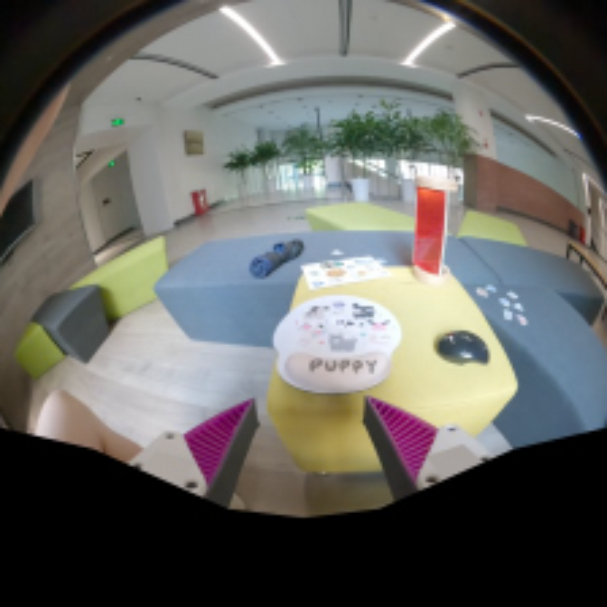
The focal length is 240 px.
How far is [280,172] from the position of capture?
5624 mm

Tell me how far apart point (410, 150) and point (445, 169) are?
3.588 ft

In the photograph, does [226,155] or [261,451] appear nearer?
[261,451]

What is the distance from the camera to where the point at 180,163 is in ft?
12.948

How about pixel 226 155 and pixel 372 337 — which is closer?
pixel 372 337

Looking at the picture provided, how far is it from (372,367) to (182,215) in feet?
17.272

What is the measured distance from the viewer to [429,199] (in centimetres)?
42.6

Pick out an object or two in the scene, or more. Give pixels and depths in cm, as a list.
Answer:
- tall red box [432,228]: 45.5 cm
- black mouse [462,345]: 30.7 cm
- round white mat [337,342]: 38.1 cm
- yellow worktop [407,402]: 27.5 cm
- blue bench [231,285]: 75.5 cm

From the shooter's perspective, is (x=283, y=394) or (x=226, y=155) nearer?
(x=283, y=394)

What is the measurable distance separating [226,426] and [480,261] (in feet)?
3.140

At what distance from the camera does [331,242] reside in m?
0.923

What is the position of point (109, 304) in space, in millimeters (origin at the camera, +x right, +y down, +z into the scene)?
(-1401, 14, 1271)

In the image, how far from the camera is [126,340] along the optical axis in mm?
1146

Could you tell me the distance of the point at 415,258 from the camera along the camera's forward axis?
1.748ft

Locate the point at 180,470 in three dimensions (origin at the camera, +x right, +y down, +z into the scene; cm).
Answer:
(-4.8, 6.5, 6.4)

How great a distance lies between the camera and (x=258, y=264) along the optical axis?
73.0cm

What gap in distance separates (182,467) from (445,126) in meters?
4.799

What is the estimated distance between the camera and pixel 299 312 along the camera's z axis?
46.8 centimetres
